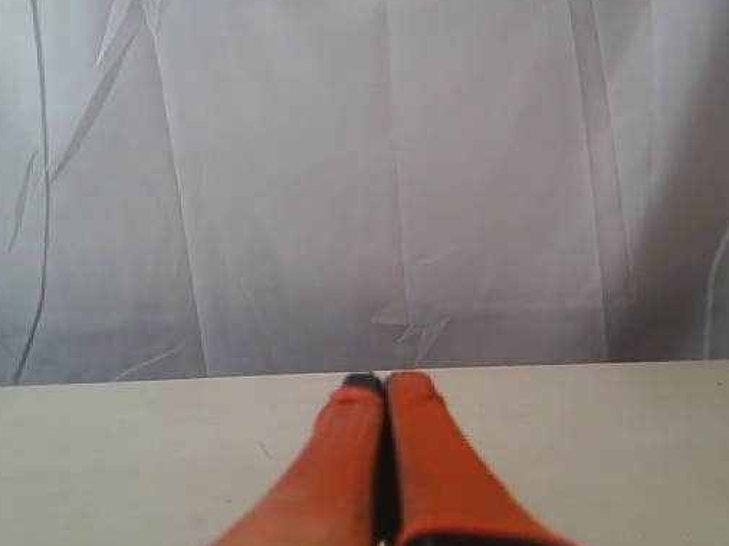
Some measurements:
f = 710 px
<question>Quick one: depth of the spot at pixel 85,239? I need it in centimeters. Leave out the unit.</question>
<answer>84.8</answer>
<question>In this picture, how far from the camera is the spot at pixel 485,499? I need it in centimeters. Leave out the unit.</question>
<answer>8.0</answer>
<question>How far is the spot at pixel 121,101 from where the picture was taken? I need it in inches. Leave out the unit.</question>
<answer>31.0</answer>
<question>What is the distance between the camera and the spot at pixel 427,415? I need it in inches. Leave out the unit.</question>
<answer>3.9</answer>
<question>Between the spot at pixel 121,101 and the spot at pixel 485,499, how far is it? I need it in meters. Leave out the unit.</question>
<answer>0.791</answer>
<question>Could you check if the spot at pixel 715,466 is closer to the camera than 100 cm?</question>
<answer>yes</answer>
